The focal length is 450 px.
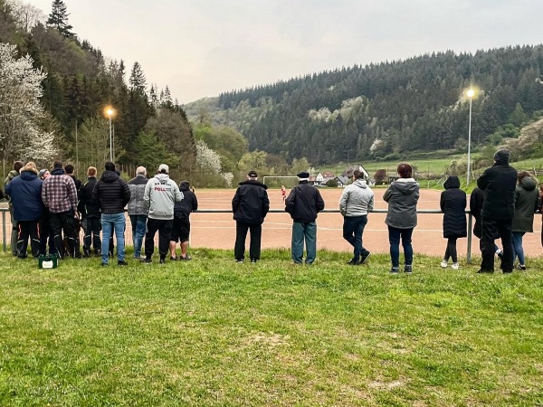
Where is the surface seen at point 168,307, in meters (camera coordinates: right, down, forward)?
(-1.28, 1.30, 5.61)

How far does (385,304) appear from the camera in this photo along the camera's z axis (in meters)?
5.84

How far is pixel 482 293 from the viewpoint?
625 centimetres

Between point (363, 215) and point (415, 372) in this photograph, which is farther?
point (363, 215)

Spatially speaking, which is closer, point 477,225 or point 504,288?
point 504,288

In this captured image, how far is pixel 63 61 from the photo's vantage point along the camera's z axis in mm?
77312

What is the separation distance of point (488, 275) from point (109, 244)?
22.5ft

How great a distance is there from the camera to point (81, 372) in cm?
371

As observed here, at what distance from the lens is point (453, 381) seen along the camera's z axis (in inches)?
145

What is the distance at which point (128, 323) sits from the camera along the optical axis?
16.3 ft

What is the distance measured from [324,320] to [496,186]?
432cm

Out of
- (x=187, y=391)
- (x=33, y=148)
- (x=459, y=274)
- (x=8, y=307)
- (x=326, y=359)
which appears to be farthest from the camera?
(x=33, y=148)

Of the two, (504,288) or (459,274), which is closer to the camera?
(504,288)

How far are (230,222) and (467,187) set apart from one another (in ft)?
111

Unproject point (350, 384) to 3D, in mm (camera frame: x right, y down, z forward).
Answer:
(633, 1451, 3582)

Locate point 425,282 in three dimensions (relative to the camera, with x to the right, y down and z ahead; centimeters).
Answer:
(239, 123, 694)

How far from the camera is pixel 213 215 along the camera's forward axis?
22.8 m

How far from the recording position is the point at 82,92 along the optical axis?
63.2 meters

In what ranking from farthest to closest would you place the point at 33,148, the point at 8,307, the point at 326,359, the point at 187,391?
the point at 33,148 > the point at 8,307 > the point at 326,359 > the point at 187,391

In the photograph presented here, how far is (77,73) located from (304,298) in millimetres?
76250

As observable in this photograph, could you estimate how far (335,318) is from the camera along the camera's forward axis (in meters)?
5.26

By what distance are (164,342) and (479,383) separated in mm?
2847

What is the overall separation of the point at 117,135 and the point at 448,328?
67178 mm
